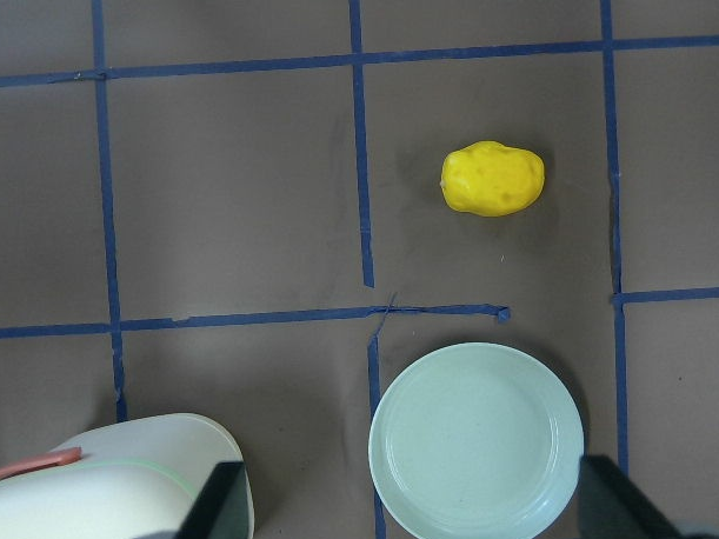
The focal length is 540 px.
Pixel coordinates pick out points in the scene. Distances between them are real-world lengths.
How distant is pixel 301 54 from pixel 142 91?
15.3 centimetres

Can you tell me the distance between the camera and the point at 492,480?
51.4cm

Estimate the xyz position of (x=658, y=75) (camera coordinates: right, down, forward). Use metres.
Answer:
(0.279, -0.181, 0.500)

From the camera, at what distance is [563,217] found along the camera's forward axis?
508 millimetres

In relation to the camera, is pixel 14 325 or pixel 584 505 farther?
pixel 14 325

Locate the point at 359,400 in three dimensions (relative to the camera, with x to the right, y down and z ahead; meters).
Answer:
(0.000, 0.126, 0.522)

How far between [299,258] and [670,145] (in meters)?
0.365

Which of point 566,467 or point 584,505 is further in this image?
point 566,467

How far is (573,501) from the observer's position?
521mm

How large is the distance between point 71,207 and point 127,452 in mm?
252

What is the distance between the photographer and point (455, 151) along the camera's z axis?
0.470 metres

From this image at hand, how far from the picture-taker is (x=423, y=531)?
504 mm

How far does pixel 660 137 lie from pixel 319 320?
365mm

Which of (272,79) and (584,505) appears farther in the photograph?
(272,79)

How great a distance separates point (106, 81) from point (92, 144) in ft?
0.196

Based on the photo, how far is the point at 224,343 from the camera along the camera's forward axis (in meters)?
0.523

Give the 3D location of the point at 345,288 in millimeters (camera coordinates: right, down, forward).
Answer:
(-13, 18, 517)

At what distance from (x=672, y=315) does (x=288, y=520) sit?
0.418 metres

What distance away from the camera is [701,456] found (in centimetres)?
51.5

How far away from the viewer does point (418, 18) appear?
1.651 ft

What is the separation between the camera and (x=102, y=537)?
1.142 feet
